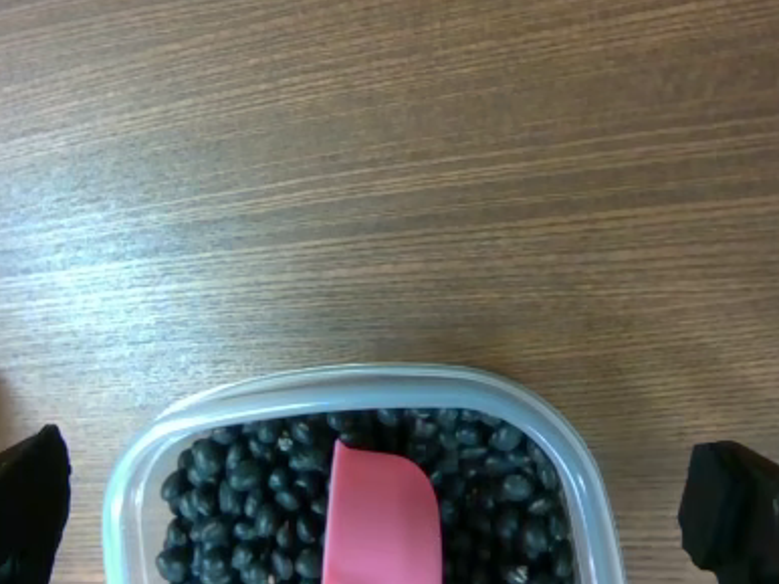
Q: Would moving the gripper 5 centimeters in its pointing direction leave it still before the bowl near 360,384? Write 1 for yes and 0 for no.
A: 1
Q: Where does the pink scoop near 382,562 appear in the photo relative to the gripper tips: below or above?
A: below
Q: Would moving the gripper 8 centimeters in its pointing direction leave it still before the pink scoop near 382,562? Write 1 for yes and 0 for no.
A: 0
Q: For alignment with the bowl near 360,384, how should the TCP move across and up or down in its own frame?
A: left: 0.8 centimeters, then down: 5.2 centimeters
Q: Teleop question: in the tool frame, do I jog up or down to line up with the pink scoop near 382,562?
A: down
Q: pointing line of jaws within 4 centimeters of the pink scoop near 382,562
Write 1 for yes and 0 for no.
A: 0
